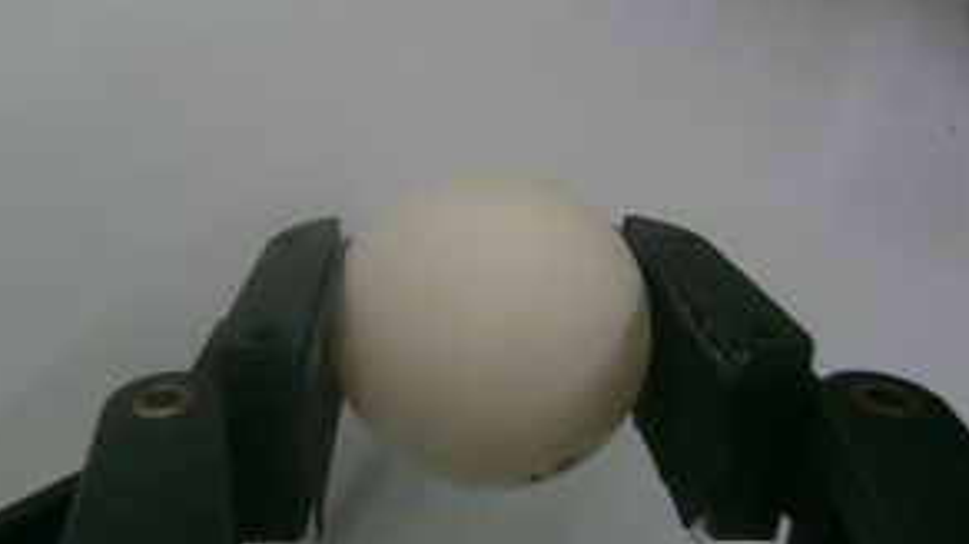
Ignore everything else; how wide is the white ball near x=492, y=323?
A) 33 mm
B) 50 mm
A
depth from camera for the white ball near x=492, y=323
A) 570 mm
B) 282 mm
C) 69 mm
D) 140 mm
C
